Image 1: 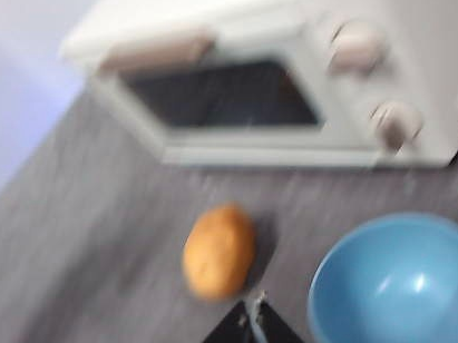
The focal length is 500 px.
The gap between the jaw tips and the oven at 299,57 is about 29 centimeters.
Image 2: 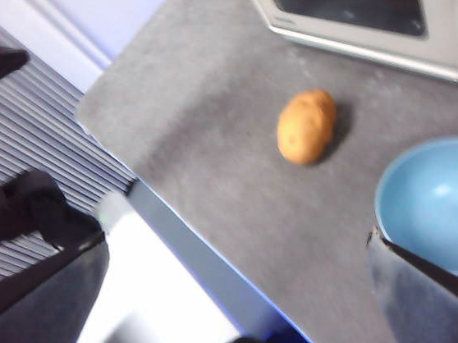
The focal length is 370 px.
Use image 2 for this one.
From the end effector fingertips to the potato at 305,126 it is 31 centimeters.
